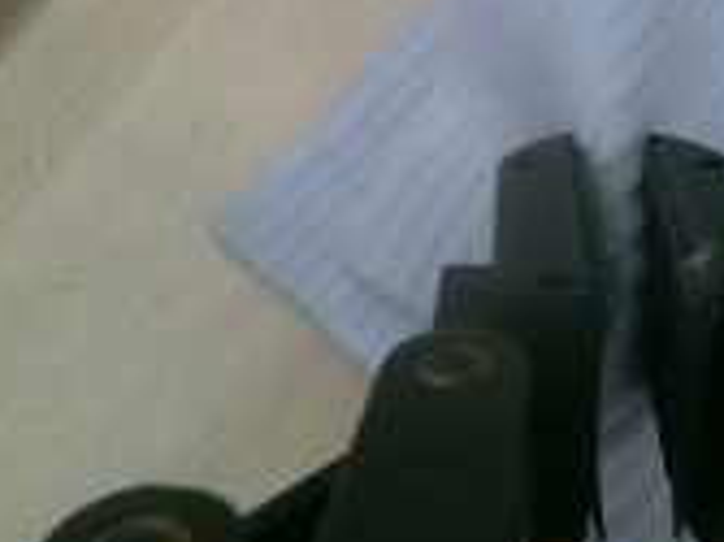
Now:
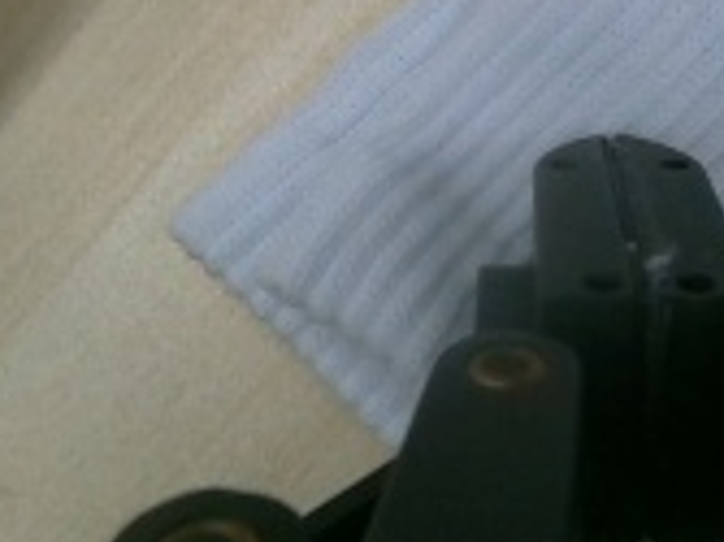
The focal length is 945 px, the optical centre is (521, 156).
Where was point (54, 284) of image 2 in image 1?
[102, 111]
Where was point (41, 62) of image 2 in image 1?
out of view
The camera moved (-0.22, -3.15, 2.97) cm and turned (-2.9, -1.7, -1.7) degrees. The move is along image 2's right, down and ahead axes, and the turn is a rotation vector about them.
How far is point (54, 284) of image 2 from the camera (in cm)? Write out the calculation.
Same point in image 1: (102, 111)
Lens distortion: small
Without the rotation = (102, 111) rotated by (2.9, 1.7, 1.7) degrees = (136, 52)
Shift in y = 52 - 284 = -232 px
Pixels from centre = 52 - 156 = -104 px
Depth = (focal length * move down - pixels from centre * move ahead) / shift = (945 * (-3.15) - (-104) * 2.97) / (-232) = (-2976.75 - (-308.88)) / (-232) = -2667.87 / (-232) = 11.5 cm
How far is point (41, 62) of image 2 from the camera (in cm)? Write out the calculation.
Same point in image 1: out of view, so can't triangulate
Depth by eye ~ 11.5 cm
